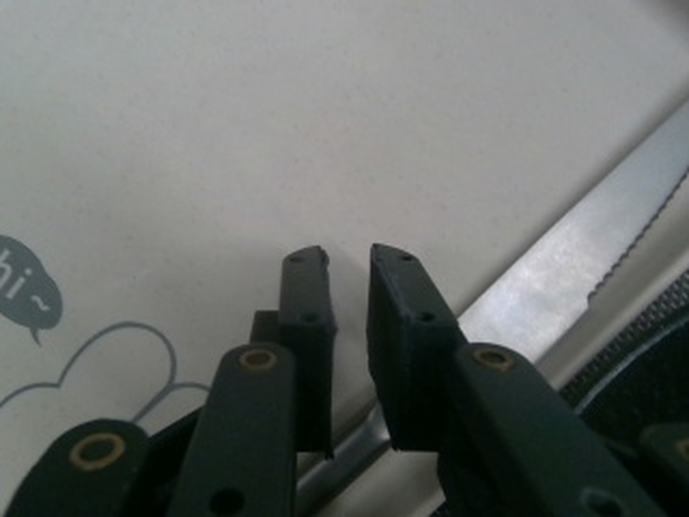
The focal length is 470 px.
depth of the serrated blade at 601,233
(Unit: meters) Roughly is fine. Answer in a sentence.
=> Seen from the camera, the serrated blade at 601,233 lies at a depth of 0.13 meters.
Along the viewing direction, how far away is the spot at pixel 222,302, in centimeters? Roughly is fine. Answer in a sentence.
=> Relative to the camera, the spot at pixel 222,302 sits at a depth of 12 centimeters.
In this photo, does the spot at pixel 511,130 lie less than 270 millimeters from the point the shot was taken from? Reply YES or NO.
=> YES
